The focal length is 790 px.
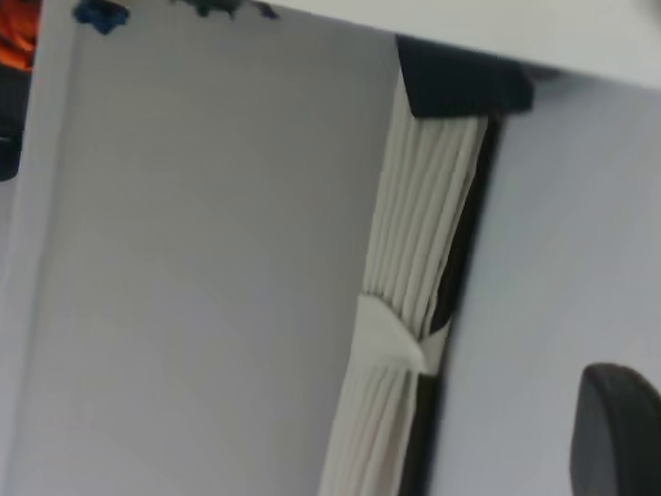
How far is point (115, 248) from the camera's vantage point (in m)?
1.52

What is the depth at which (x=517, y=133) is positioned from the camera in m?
1.16

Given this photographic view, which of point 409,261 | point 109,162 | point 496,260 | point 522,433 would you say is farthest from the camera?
point 109,162

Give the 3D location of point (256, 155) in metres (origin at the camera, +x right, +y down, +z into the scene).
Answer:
(-0.143, -0.179, 1.532)

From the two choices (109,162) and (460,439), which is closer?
(460,439)

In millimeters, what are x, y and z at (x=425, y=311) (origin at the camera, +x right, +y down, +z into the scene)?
(155, 105, 1289)

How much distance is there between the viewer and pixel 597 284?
821mm

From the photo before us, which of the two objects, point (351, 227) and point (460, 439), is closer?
point (460, 439)

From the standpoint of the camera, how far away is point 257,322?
1.57m

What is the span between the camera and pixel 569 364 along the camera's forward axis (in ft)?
2.79

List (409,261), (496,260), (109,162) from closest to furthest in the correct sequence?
(496,260) → (409,261) → (109,162)

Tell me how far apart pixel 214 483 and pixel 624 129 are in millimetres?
1110

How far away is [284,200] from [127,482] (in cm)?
62.6

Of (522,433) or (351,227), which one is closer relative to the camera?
(522,433)

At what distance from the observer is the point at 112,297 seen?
152.5 centimetres

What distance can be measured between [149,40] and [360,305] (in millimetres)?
630

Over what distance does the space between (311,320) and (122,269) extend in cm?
37.8

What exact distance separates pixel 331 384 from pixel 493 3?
1202 mm

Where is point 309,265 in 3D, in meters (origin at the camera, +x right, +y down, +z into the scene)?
(-0.042, 0.035, 1.572)

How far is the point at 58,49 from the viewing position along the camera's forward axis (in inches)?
57.84

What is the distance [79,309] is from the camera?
4.977 feet

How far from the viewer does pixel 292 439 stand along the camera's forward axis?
1.61m

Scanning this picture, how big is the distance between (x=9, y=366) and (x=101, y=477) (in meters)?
0.28
